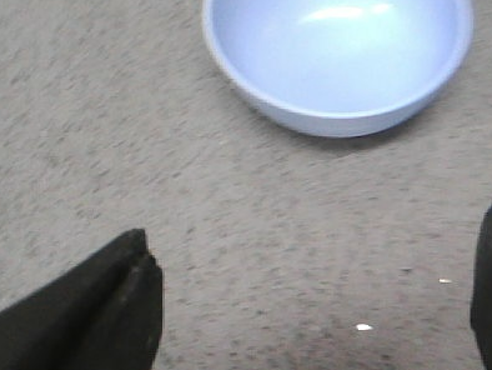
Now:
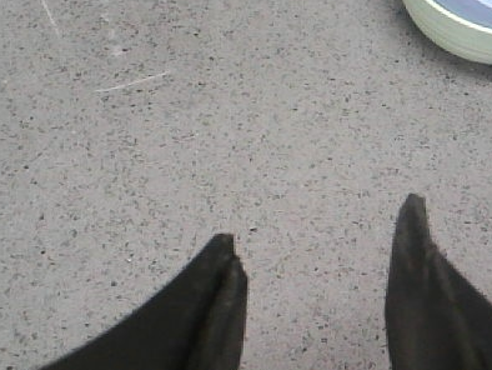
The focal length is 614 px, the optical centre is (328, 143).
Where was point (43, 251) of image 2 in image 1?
[188, 270]
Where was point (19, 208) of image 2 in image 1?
[166, 220]
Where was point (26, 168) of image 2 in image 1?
[176, 176]
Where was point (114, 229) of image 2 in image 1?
[260, 253]
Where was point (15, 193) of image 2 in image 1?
[163, 203]
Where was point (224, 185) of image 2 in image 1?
[375, 216]
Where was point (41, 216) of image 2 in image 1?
[188, 231]
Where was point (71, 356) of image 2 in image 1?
on the gripper
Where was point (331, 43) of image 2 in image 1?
out of view
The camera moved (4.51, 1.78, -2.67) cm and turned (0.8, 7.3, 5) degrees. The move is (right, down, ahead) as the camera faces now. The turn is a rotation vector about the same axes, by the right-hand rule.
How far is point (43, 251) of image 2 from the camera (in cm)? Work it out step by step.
In image 1: (188, 270)
Lens distortion: small
Without the rotation = (188, 270) rotated by (-0.8, -7.3, -5) degrees = (115, 300)
Parallax in x = 115 - 43 = 72 px
Pixels from centre = 115 - 328 = -213 px
Depth = (focal length * move right - pixels from centre * move ahead) / parallax = (614 * 4.51 - (-213) * (-2.67)) / 72 = (2769.14 - 568.71) / 72 = 2200.43 / 72 = 30.6 cm
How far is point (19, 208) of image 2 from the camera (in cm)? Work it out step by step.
In image 1: (166, 220)
Lens distortion: small
Without the rotation = (166, 220) rotated by (-0.8, -7.3, -5) degrees = (87, 250)
Parallax in x = 87 - 19 = 68 px
Pixels from centre = 87 - 328 = -241 px
Depth = (focal length * move right - pixels from centre * move ahead) / parallax = (614 * 4.51 - (-241) * (-2.67)) / 68 = (2769.14 - 643.47) / 68 = 2125.67 / 68 = 31.3 cm
